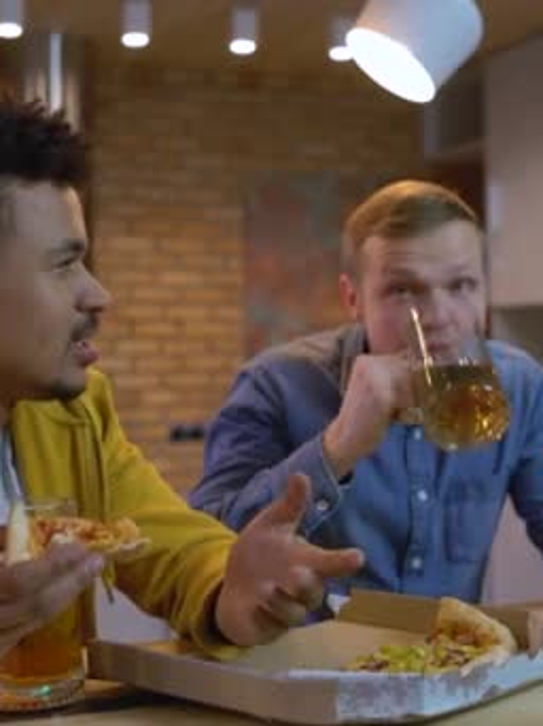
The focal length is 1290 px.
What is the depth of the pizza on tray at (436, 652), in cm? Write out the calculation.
Endpoints: (359, 657), (512, 654)
Real size ≈ 14.7 cm
Apparent size = √((512 − 359)² + (657 − 654)²) = 153 px
Depth = focal length × real size ÷ apparent size = 1290 × 14.7 ÷ 153 = 123.9 cm
